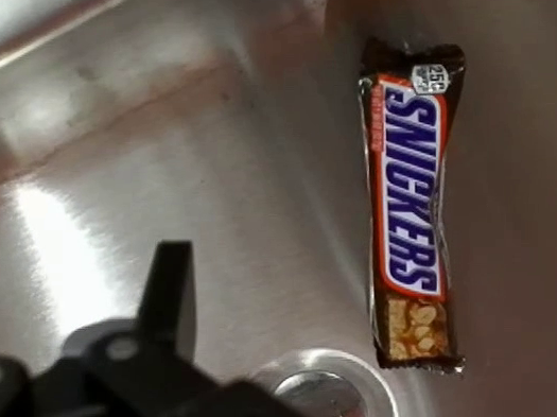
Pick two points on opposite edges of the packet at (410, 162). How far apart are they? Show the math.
Physical size ~ 12.2 cm
Endpoints: (410, 367), (411, 51)
Size in the image = sqrt((411 - 410)**2 + (367 - 51)**2) = 316 px
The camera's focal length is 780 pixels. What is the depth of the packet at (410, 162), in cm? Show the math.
Depth = focal length * physical size / size in the image = 780 * 12.2 / 316 = 30.1 cm
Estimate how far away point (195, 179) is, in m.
0.301
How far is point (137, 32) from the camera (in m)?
0.287
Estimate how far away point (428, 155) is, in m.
0.277
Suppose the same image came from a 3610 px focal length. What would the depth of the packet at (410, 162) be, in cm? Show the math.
Depth = focal length * physical size / size in the image = 3610 * 12.2 / 316 = 139.4 cm
